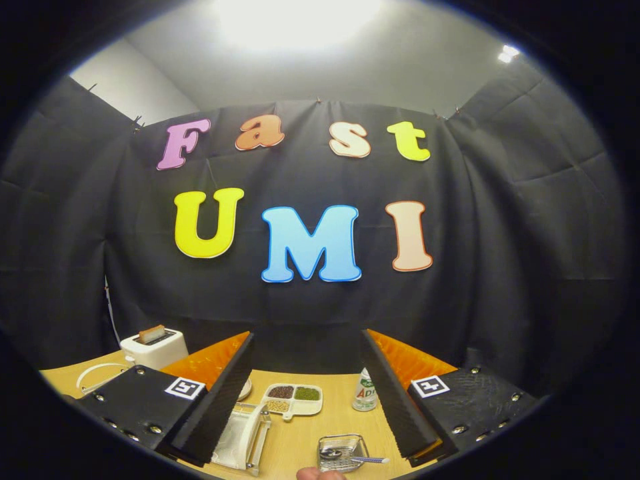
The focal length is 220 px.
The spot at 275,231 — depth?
74.8 cm
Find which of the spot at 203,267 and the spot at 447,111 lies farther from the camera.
the spot at 447,111
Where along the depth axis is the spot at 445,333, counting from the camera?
70.0 cm
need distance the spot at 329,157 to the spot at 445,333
93.1 cm
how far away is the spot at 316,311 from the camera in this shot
71.4 cm
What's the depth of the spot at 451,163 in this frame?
79.6 cm
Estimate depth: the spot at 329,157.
79.9 cm
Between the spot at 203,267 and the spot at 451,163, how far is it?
114.4 cm
